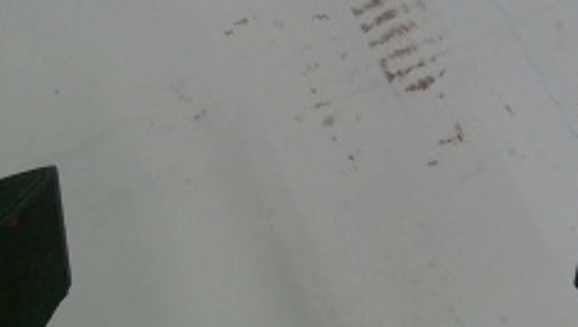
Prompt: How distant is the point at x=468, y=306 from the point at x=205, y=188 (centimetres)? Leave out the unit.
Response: 13.8

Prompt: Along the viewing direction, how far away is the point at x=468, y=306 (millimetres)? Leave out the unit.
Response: 253

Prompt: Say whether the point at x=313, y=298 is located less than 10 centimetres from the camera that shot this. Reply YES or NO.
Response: NO

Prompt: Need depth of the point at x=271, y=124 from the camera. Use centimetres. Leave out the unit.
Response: 28.0

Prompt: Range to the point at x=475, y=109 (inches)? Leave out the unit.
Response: 11.2

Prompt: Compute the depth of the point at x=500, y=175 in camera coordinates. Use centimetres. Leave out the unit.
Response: 27.3

